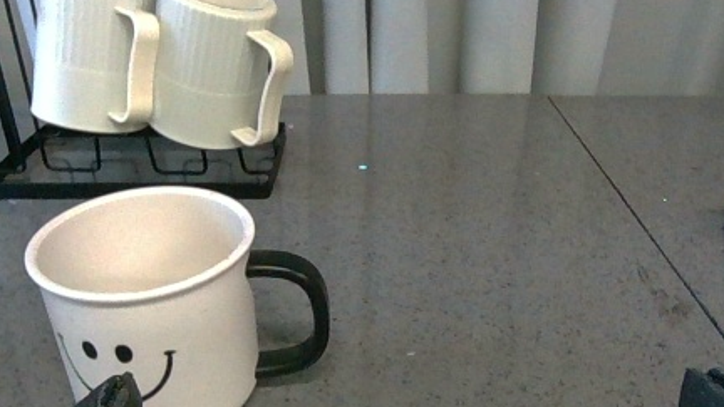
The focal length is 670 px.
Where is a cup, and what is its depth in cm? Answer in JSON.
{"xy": [143, 270], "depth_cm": 33.5}
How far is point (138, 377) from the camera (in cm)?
27.1
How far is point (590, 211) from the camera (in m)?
0.476
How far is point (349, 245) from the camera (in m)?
0.442
